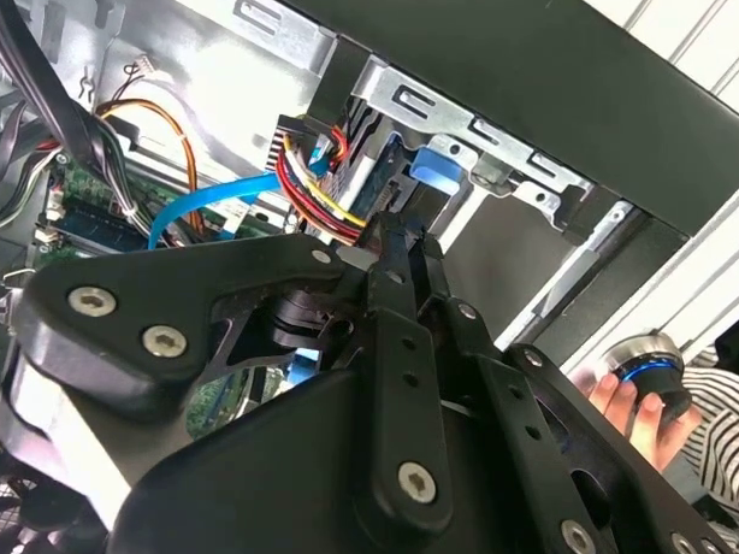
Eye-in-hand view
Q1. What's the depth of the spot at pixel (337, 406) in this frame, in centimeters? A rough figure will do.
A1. around 8 centimeters

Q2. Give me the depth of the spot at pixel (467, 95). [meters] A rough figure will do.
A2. around 0.13 meters

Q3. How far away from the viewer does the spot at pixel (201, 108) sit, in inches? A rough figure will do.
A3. around 12 inches

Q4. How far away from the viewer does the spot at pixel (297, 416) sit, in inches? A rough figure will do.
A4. around 3 inches

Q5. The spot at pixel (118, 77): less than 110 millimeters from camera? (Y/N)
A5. N

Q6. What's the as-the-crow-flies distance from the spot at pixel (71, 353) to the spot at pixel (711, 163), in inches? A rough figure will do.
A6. around 7 inches

